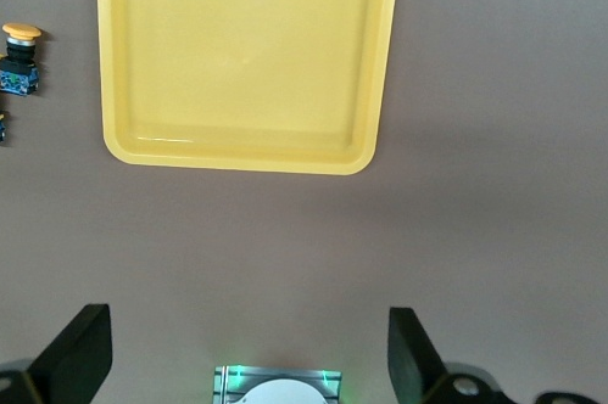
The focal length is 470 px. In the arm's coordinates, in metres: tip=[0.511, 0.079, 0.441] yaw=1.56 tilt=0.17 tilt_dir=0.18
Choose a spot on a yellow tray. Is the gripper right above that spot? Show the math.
Yellow tray: pixel (247, 54)
Going straight down, the gripper lands at: (262, 97)
Gap right in the image ≈ -0.017 m
Gap up in the image ≈ 0.055 m
Image right, in the arm's axes = (cos(yaw), sin(yaw)) = (cos(1.56), sin(1.56)) = (0.011, 1.000)
Image up, in the arm's axes = (-sin(yaw), cos(yaw)) = (-1.000, 0.011)
Move = gap right × image right + gap up × image up = -0.017 × (0.011, 1.000) + 0.055 × (-1.000, 0.011) = (-0.055, -0.016) m
New position = tip + move = (0.511, 0.079) + (-0.055, -0.016) = (0.456, 0.063) m
Distance to move = √((-0.055)² + (-0.016)²) = 0.057 m
Lined up (within 0.02 m)? 0.057 ≥ 0.02, so no
